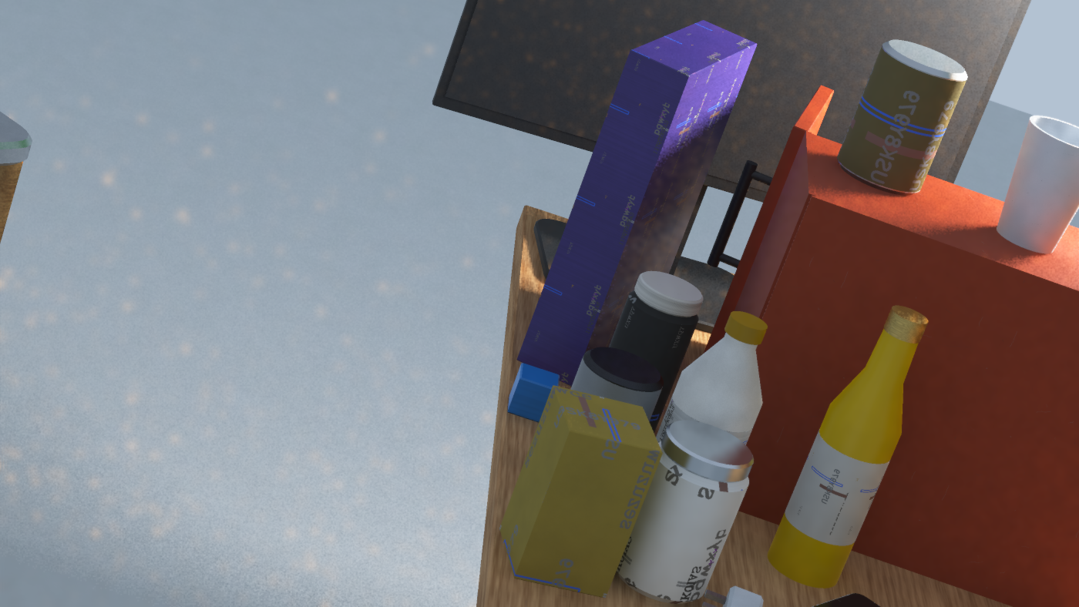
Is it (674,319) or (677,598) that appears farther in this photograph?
(674,319)

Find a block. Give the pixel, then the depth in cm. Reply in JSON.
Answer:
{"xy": [531, 391], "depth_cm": 213.3}

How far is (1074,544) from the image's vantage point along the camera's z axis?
2102 millimetres

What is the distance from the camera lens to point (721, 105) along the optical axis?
2286mm

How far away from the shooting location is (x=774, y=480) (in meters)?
2.105

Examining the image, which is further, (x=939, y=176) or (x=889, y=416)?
(x=939, y=176)

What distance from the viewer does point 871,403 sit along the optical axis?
1.981 m

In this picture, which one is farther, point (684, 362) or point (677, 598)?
point (684, 362)

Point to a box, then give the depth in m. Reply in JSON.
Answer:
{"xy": [579, 491], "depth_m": 1.852}

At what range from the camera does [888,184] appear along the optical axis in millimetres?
2093

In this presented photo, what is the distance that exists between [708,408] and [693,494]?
0.290 ft

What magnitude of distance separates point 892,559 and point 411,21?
141.33 inches

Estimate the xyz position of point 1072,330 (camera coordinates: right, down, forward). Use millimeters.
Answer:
(423, 21, 2039)

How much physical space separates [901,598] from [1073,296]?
0.278m

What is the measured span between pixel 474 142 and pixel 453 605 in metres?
1.847

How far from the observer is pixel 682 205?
91.36 inches

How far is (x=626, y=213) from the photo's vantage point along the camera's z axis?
2181 millimetres

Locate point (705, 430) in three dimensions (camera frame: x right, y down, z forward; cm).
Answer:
(12.4, 9.5, 192.2)

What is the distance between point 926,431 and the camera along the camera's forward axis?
2079mm
